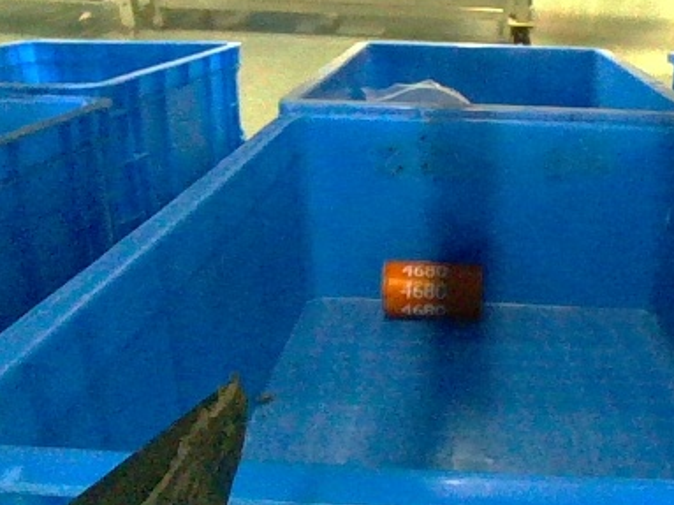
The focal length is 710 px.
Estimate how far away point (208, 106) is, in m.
0.877
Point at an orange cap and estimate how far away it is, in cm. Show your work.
Position in the image: (432, 287)
Endpoints: (382, 289), (482, 292)
Size in pixels = sqrt((482 - 382)**2 + (292 - 289)**2) = 100 px
Physical size ~ 7.7 cm
Depth = focal length * physical size / size in pixels = 710 * 7.7 / 100 = 54.7 cm
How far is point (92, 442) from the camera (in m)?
0.244
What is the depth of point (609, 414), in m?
0.459
